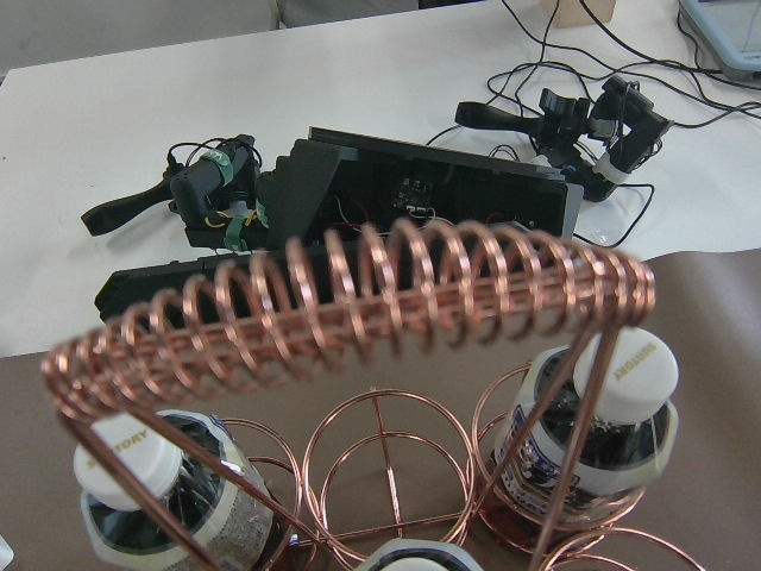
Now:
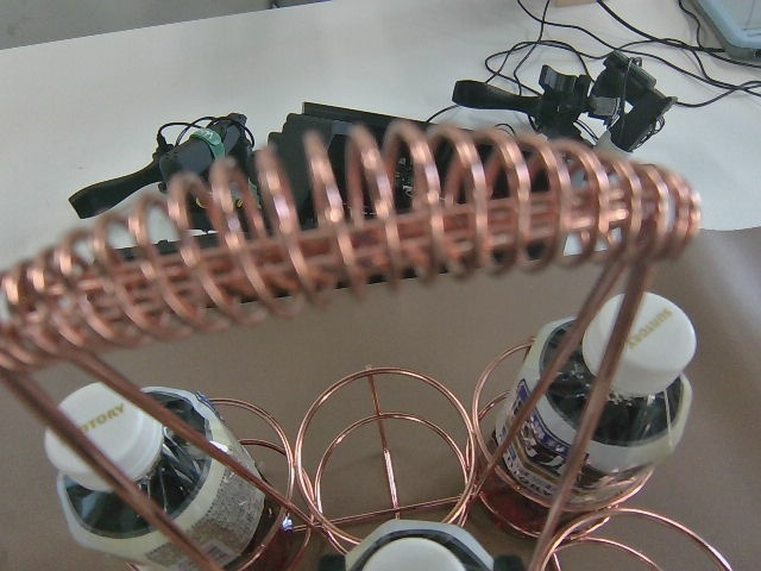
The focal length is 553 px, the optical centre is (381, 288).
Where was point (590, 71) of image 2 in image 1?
[590, 92]
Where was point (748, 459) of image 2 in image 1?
[741, 478]
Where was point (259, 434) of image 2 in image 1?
[268, 452]
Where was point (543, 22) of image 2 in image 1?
[544, 43]
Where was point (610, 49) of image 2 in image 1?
[610, 70]
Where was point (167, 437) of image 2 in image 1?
[184, 459]
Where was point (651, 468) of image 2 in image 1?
[641, 489]
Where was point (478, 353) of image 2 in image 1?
[479, 373]
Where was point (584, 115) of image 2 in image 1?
[584, 137]
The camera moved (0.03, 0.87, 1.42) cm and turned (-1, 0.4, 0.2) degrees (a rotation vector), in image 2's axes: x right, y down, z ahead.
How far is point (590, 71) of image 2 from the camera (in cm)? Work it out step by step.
Match in image 1: (590, 92)
Lens distortion: small
Corrected for the turn = (590, 92) rotated by (1, -0.4, -0.2) degrees = (586, 81)
Shift in y = 81 - 71 = 10 px
Pixels from centre = 81 - 288 = -207 px
Depth = (focal length · move down - pixels from centre · move ahead) / shift = (553 · 0.87 - (-207) · 1.42) / 10 = (481.11 - (-293.94)) / 10 = 775.05 / 10 = 77.5 cm
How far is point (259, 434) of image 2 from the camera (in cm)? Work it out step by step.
Match in image 1: (268, 452)
Lens distortion: small
Corrected for the turn = (268, 452) rotated by (1, -0.4, -0.2) degrees = (265, 442)
Shift in y = 442 - 434 = 8 px, too small to triangulate
Depth ≈ 39.0 cm
